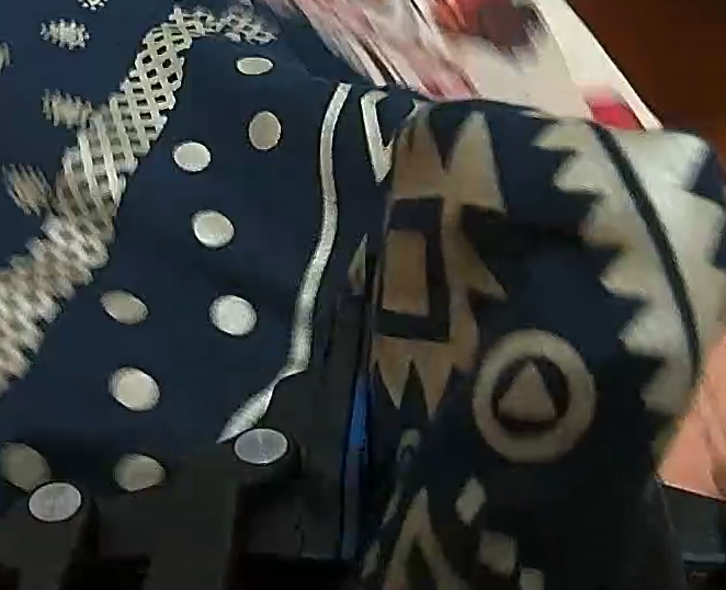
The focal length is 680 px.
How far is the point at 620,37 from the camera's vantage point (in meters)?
1.331

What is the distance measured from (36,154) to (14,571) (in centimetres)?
17.2

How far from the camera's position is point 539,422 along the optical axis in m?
0.054

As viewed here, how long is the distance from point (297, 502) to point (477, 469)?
0.091ft

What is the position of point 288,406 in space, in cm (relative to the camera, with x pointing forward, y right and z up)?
(9.0, -1.0, -1.5)

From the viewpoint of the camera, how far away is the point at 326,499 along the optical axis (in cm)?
7.8

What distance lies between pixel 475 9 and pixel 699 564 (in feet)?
1.359

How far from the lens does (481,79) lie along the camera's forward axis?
392 millimetres

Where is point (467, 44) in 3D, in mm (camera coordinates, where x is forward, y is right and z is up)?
(401, 66, 158)

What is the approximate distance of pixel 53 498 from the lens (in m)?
0.074

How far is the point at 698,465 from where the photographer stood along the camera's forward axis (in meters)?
0.276

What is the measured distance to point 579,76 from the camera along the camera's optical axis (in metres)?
0.426

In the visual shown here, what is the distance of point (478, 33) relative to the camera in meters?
0.408

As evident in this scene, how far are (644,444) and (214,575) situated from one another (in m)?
0.043

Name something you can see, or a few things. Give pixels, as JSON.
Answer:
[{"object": "navy garment", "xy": [68, 235]}]
